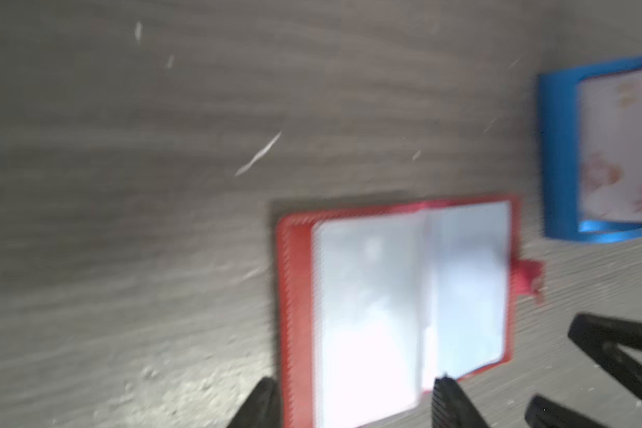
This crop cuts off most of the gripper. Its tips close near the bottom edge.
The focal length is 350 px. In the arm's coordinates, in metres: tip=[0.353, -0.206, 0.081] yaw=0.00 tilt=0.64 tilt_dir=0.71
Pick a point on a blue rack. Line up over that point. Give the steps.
Blue rack: pixel (556, 155)
Where the gripper would land: (269, 319)
Error right in the image ~ 0.185 m
Error up in the image ~ 0.071 m
Image right, in the arm's axes = (cos(yaw), sin(yaw)) = (cos(0.00), sin(0.00)) = (1.000, 0.000)
Image up, in the arm's axes = (-sin(yaw), cos(yaw)) = (0.000, 1.000)
Move = error right * image right + error up * image up = 0.185 * (1.000, 0.000) + 0.071 * (0.000, 1.000) = (0.185, 0.071) m
Goal = tip + move = (0.353, -0.206) + (0.185, 0.071) = (0.538, -0.135) m
Distance to move = sqrt(0.185**2 + 0.071**2) = 0.198 m
Lined up before moving (within 0.02 m)? 0.198 >= 0.02, so no
